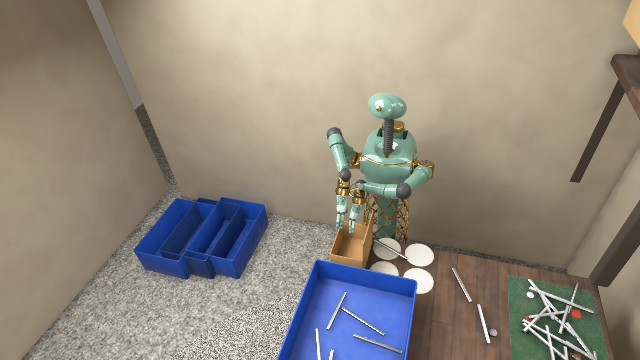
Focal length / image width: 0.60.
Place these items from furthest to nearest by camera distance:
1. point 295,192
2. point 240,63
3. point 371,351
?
1. point 295,192
2. point 240,63
3. point 371,351

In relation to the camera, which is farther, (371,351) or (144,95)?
(144,95)

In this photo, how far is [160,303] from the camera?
263.7cm

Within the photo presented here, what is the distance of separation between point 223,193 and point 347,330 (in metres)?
1.888

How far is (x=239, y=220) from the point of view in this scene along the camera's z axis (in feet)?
9.832

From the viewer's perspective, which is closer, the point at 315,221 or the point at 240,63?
the point at 240,63

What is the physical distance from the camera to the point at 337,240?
191.0 cm

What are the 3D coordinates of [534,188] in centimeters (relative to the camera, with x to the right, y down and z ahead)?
(125.7, 5.0, 226.8)

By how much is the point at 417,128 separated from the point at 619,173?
3.517 ft

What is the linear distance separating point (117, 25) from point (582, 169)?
285.0cm

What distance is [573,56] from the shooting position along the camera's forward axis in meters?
1.754

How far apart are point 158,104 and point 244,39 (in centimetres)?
94.2

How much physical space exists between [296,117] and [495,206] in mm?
1376

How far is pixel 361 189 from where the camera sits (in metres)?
1.686

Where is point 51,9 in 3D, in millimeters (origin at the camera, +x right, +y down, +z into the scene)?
(-1556, -988, 2244)

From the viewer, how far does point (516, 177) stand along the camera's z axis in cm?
225.7

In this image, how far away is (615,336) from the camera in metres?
1.870

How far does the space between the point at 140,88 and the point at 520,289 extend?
8.588 ft

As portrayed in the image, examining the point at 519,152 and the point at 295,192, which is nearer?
the point at 519,152

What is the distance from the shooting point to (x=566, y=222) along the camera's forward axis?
2357 millimetres

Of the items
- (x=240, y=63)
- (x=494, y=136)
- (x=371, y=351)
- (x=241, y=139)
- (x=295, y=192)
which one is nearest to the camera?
(x=371, y=351)

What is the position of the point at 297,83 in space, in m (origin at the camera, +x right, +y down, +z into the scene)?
(-0.133, -0.571, 2.291)

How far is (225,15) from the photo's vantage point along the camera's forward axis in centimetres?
214.4
